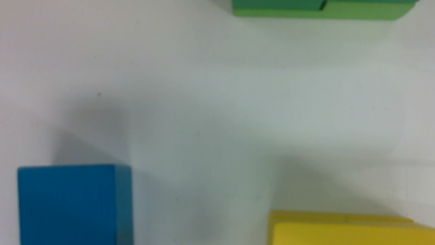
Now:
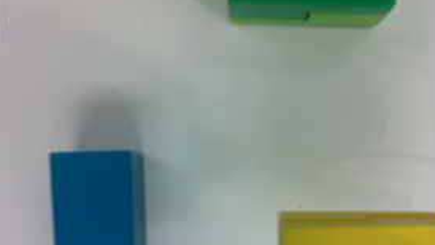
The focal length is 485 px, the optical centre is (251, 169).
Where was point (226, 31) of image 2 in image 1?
[227, 25]
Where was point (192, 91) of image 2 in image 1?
[188, 95]
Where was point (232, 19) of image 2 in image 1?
[235, 11]
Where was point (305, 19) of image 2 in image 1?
[320, 10]
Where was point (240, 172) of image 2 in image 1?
[244, 188]
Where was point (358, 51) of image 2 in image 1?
[379, 48]
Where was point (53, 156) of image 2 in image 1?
[21, 171]
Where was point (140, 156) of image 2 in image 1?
[127, 171]
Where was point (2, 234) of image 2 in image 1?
out of view
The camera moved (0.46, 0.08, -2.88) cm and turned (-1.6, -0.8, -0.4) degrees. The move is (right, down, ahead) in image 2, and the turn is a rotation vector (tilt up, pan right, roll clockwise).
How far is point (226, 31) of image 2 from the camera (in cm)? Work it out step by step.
Same point in image 1: (227, 25)
Lens distortion: small
Corrected for the turn = (227, 25) rotated by (1.6, 0.8, 0.4) degrees = (235, 10)
Parallax in y = 10 − 31 = -21 px
Pixels from centre = 10 − 169 = -159 px
Depth = (focal length × move down − pixels from centre × move ahead) / parallax = (485 × 0.08 − (-159) × (-2.88)) / (-21) = (38.8 − 457.92) / (-21) = -419.12 / (-21) = 20.0 cm
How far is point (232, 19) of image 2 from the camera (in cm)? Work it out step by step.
Same point in image 1: (235, 11)
Lens distortion: small
Corrected for the turn = (235, 11) rotated by (1.6, 0.8, 0.4) degrees = (243, -4)
Parallax in y = -4 − 19 = -23 px
Pixels from centre = -4 − 169 = -173 px
Depth = (focal length × move down − pixels from centre × move ahead) / parallax = (485 × 0.08 − (-173) × (-2.88)) / (-23) = (38.8 − 498.24) / (-23) = -459.44 / (-23) = 20.0 cm
